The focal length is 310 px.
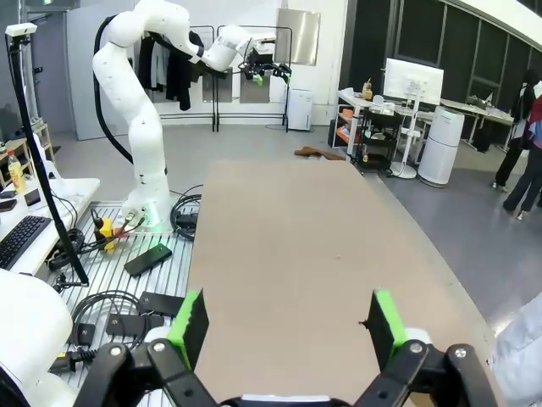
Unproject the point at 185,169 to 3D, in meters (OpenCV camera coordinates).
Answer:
(-0.894, -0.438, 3.033)

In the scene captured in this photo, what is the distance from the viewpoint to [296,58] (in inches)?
152.91

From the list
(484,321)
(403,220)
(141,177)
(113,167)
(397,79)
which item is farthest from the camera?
(113,167)

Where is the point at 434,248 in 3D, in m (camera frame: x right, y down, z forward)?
(1.319, 0.296, 2.195)

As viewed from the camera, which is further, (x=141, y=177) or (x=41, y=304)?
(x=141, y=177)

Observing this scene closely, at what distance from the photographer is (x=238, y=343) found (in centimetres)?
51.5

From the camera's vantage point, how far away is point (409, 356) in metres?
0.084

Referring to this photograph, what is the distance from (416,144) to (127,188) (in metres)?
3.313

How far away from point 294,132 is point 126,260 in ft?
11.823

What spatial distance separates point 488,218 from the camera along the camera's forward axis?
103.45 inches

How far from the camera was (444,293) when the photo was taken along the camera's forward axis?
62.6cm

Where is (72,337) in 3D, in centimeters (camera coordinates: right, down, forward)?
(-49.0, 31.2, 58.5)

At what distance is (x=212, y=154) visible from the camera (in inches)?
133.34

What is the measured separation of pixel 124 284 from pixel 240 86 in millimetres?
3825

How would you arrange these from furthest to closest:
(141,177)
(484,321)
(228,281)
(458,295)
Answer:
(458,295)
(484,321)
(141,177)
(228,281)

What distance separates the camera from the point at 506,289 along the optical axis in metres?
1.784

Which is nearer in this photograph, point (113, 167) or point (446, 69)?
point (113, 167)

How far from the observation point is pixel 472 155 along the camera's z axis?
4.208 meters

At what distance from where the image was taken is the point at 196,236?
77.2 cm

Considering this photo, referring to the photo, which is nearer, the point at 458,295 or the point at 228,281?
the point at 228,281

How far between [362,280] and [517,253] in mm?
2571

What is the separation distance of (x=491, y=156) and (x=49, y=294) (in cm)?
599.4

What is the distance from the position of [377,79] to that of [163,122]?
332.3 cm
